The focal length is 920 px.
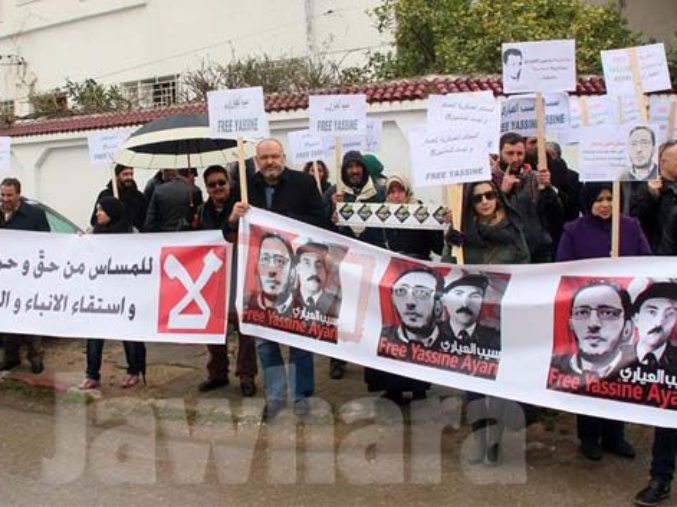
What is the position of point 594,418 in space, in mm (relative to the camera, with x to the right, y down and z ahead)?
(1503, 972, 5494)

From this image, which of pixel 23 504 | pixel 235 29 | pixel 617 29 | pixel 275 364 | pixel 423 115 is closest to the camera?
pixel 23 504

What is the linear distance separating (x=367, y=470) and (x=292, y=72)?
11525 millimetres

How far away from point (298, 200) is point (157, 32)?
677 inches

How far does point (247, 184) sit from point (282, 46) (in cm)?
1358

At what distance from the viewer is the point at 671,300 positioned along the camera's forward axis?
4842 millimetres

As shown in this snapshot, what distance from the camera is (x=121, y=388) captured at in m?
7.38

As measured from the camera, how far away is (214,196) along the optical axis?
6813 millimetres

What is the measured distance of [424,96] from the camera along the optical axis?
39.1ft

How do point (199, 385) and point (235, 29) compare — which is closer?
point (199, 385)

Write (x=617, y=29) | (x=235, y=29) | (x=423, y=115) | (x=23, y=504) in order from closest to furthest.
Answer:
(x=23, y=504) → (x=423, y=115) → (x=617, y=29) → (x=235, y=29)

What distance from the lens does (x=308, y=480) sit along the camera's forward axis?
17.4 ft

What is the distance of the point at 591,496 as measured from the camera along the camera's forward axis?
4964mm

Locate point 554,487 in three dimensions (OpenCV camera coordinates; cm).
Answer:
(118, 128, 510)

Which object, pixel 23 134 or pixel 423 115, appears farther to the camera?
pixel 23 134

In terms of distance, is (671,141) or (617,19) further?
(617,19)

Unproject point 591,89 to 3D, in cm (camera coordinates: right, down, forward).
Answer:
(336, -218, 1240)

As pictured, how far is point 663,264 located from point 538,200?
67.0 inches

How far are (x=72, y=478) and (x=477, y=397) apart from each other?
95.7 inches

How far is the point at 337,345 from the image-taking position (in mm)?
5954

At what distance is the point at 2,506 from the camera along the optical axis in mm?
4893

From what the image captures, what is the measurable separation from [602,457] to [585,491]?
579 millimetres

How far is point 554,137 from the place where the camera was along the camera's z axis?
8491 mm
